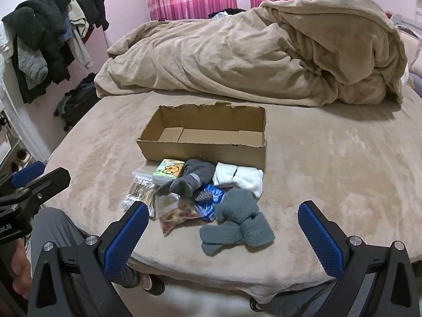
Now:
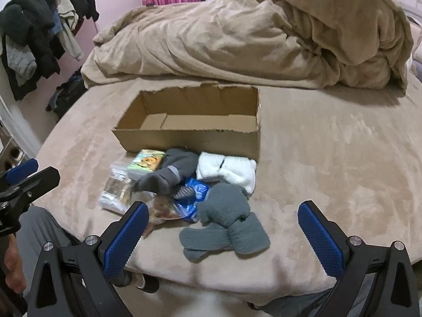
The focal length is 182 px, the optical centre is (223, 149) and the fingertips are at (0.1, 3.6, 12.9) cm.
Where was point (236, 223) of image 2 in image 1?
[248, 220]
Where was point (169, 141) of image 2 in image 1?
[189, 152]
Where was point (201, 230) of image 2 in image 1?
[218, 227]
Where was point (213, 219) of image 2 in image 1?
[228, 218]
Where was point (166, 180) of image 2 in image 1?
[191, 185]
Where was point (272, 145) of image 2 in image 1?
[276, 157]
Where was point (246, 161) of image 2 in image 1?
[255, 170]
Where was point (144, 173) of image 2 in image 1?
[169, 179]
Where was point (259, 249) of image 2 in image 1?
[266, 242]
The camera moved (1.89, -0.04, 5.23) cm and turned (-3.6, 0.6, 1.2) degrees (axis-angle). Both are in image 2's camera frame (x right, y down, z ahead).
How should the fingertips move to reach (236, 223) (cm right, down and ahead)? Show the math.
Same point in image 1: (248, 220)
Lens distortion: small
Corrected for the turn = (248, 220) rotated by (3.6, -0.6, -1.2) degrees = (247, 207)
Shift in y = 207 − 223 = -16 px
Pixels from centre = 207 − 149 = 58 px
Depth = (focal length × move down − pixels from centre × move ahead) ÷ shift = (182 × (-0.04) − 58 × 5.23) ÷ (-16) = (-7.28 − 303.34) ÷ (-16) = -310.62 ÷ (-16) = 19.4 cm
Right of the camera ≈ 1.5 cm
Down from the camera ≈ 8.5 cm
From the fingertips = (right, down, depth) − fingertips = (1.5, 8.5, 19.4) − (0.1, 3.6, 12.9) = (1.4, 4.9, 6.5) cm
Would the fingertips close on that exact spot? no
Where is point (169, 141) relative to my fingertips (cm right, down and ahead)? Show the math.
Same point in image 1: (189, 152)
Lens distortion: too large to triangulate
Estimated depth ≈ 27.3 cm
Right of the camera ≈ -8.4 cm
Down from the camera ≈ -1.2 cm
From the fingertips = (right, down, depth) − fingertips = (-8.4, -1.2, 27.3) − (0.1, 3.6, 12.9) = (-8.5, -4.8, 14.4) cm
Would the fingertips close on that exact spot? no
